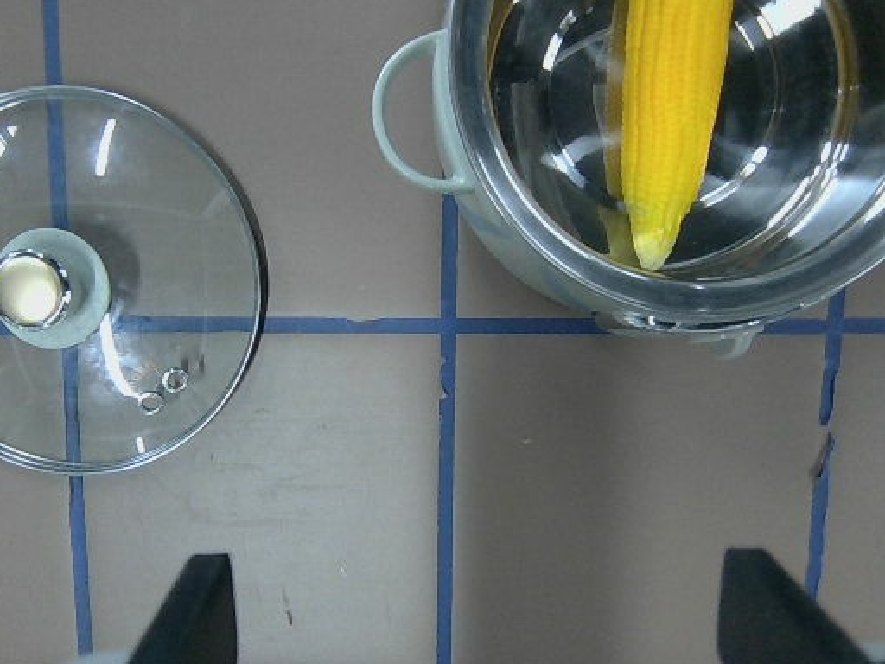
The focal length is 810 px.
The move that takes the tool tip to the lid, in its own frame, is 20.9 centimetres to the left, 3.2 centimetres up and 29.8 centimetres forward.
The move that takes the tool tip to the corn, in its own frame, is 10.6 centimetres to the right, 12.0 centimetres up and 26.3 centimetres forward.
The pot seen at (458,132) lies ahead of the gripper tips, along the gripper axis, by 20.5 centimetres.
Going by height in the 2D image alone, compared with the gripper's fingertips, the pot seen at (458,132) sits higher.
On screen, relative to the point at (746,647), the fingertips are higher.
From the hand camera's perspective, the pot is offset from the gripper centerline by 10.2 centimetres up.
